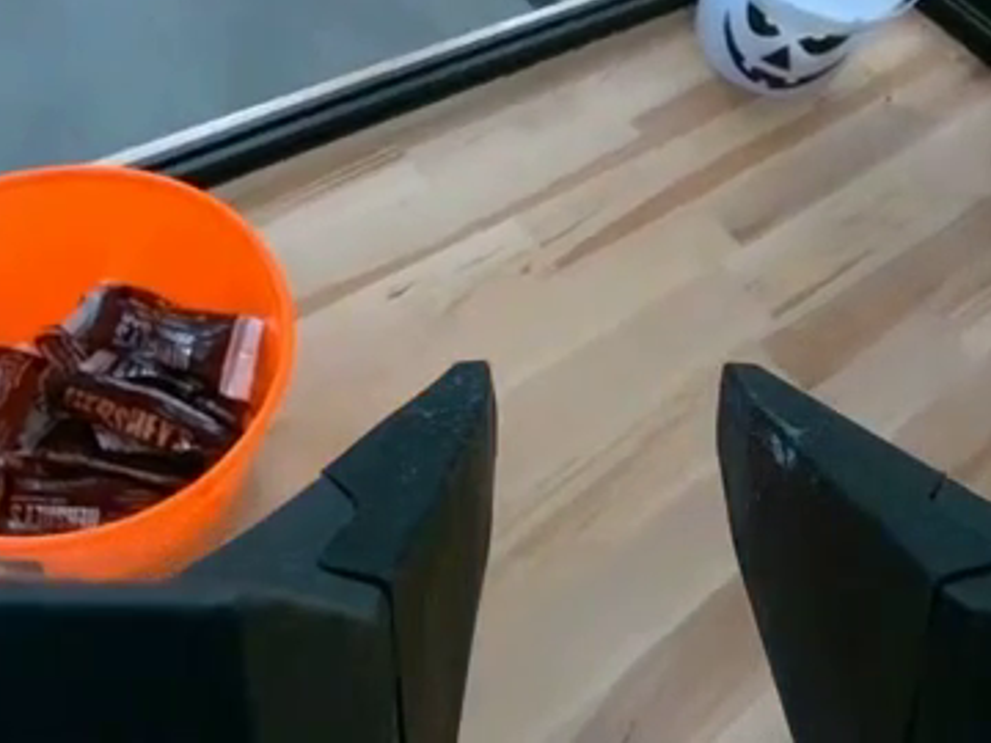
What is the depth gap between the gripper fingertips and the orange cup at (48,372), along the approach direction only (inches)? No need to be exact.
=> The axial distance from the jaws to the orange cup at (48,372) is 7 inches.
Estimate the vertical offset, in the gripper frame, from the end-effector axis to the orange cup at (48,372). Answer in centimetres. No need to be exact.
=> In gripper coordinates, the vertical correction needed to align with the orange cup at (48,372) is 9 centimetres down.
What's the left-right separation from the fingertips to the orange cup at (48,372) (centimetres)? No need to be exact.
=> The sideways correction needed to align the end effector with the orange cup at (48,372) is 18 centimetres left.
